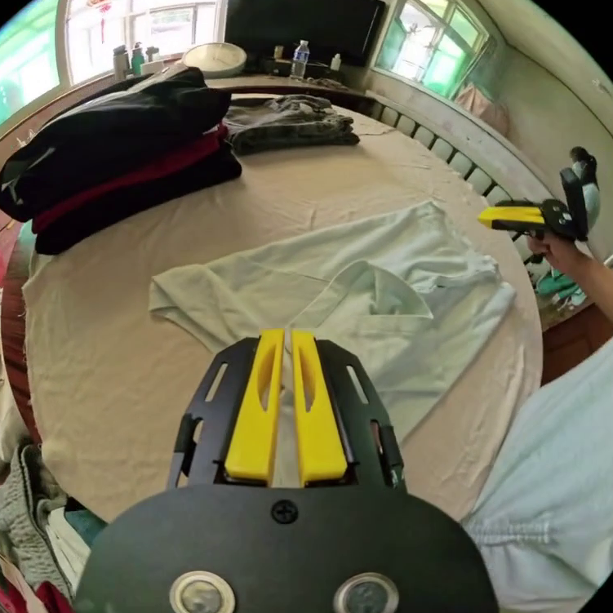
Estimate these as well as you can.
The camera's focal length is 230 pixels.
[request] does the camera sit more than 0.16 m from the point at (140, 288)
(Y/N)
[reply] Y
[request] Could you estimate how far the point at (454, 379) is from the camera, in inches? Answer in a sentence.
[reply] Measured from the camera, the point at (454, 379) is 10.8 in away.
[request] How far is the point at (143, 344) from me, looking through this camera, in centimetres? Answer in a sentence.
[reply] The distance between the lens and the point at (143, 344) is 21.0 cm.
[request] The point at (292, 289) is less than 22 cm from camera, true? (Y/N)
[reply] N
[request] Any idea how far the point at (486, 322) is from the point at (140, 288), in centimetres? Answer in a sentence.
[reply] Taking depth into account, the point at (486, 322) and the point at (140, 288) are 54.1 cm apart.
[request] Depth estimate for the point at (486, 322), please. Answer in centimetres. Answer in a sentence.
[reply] The point at (486, 322) appears at a camera distance of 34.5 cm.
